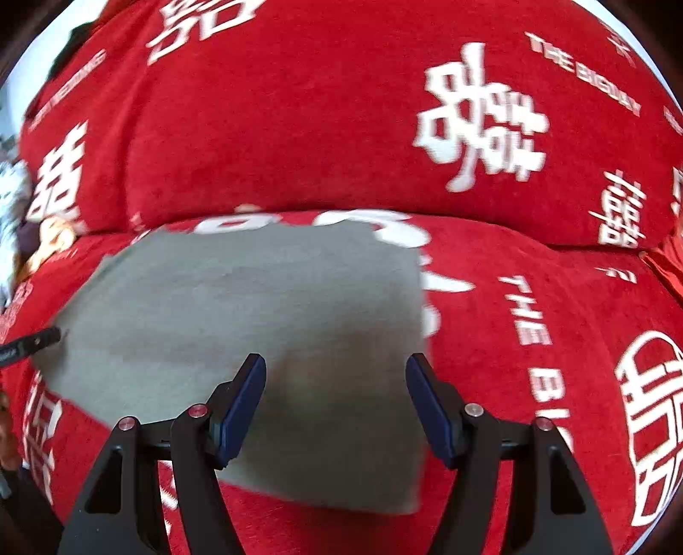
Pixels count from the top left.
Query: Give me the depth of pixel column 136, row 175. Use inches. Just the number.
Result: 12.4
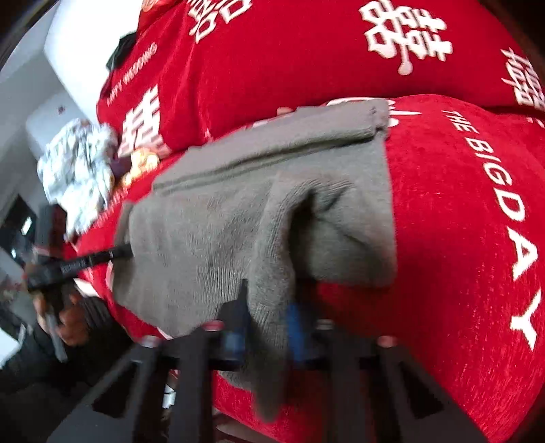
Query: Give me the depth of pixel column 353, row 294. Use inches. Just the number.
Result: 4.1
